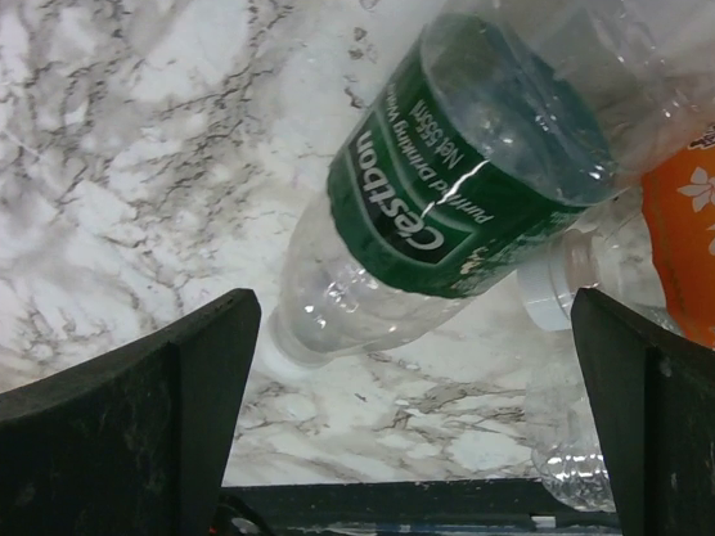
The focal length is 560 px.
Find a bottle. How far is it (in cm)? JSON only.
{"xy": [488, 99], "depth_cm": 12.2}
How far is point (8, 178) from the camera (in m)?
0.28
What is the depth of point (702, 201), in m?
0.13
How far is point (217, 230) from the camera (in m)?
0.26
